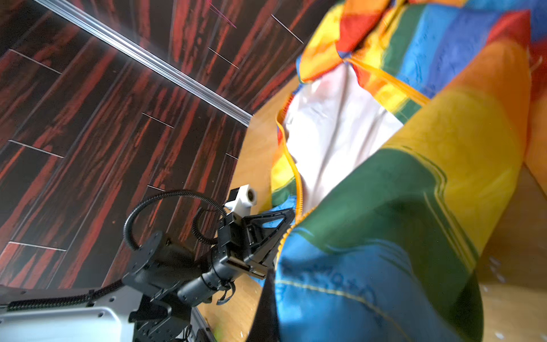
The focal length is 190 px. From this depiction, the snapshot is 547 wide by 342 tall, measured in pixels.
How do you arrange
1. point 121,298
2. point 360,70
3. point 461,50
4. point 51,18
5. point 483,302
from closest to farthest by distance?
point 483,302, point 461,50, point 121,298, point 360,70, point 51,18

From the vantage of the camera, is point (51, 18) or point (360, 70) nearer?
point (360, 70)

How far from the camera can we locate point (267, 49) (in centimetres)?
59.7

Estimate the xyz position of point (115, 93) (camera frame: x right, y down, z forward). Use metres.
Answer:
(-0.577, -0.251, 0.674)

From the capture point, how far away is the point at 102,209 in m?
0.601

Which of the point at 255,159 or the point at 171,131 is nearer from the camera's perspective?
the point at 255,159

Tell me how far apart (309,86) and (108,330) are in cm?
47.7

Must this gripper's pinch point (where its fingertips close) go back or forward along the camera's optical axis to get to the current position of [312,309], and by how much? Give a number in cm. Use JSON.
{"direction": "back", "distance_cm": 3.3}

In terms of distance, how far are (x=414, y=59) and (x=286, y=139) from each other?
232mm

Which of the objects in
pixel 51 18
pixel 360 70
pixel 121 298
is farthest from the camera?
pixel 51 18

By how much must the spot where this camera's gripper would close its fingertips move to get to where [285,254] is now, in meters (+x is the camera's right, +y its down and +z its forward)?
(0.004, -0.016, -0.012)

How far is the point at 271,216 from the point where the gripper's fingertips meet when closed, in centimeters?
18.6

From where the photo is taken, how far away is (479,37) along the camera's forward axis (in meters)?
0.186

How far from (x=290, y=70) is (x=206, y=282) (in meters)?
0.617

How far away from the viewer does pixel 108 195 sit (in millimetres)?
614

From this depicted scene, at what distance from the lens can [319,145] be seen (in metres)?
0.315

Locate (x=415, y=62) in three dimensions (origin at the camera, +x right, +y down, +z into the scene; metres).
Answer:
(0.171, -0.124, 0.238)

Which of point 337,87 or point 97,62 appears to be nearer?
point 337,87

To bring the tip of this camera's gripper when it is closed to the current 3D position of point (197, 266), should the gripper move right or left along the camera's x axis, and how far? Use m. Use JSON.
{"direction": "left", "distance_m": 0.114}

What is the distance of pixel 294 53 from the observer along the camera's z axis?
58.9cm

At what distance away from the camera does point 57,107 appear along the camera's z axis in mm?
584

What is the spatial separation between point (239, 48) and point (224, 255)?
602 millimetres

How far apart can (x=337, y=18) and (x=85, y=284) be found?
0.893 meters

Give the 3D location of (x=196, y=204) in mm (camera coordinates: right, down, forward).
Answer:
(-327, 133, 760)

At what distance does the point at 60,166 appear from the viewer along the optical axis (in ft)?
1.856

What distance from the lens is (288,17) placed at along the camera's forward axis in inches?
19.68

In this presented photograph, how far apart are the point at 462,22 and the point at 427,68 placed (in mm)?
48
